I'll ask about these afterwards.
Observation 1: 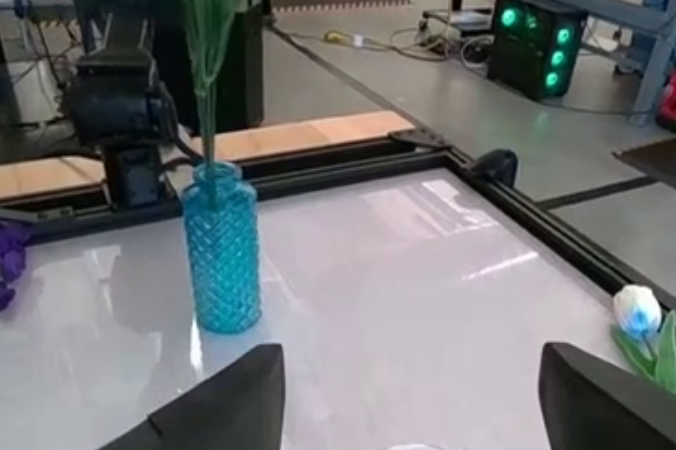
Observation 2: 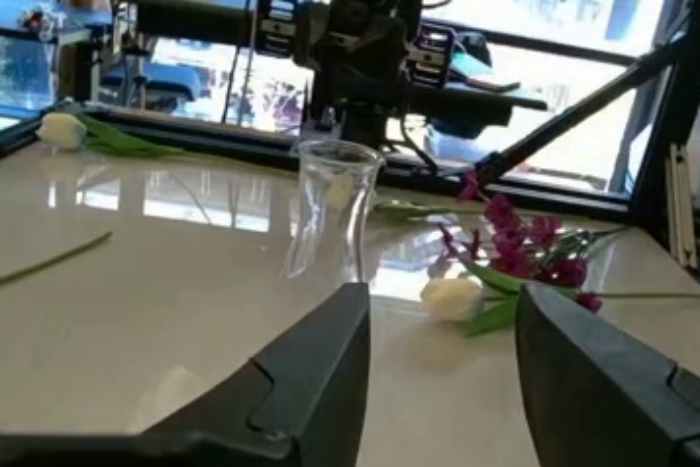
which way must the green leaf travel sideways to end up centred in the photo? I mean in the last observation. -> left
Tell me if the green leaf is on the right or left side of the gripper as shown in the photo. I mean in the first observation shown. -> right
